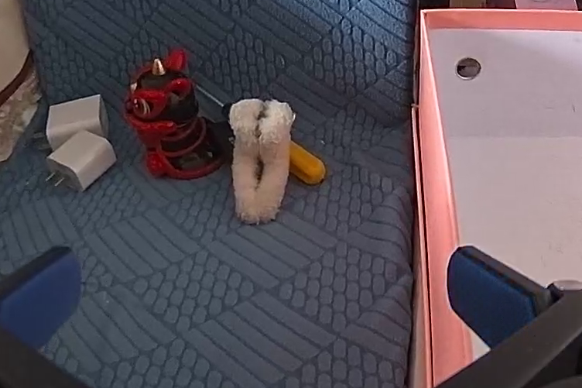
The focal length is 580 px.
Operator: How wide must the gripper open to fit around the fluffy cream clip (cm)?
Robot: 4.2 centimeters
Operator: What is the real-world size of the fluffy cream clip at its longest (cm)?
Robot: 8.8 centimeters
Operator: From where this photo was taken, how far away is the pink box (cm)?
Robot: 26.9 centimeters
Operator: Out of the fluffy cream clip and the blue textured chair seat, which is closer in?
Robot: The blue textured chair seat
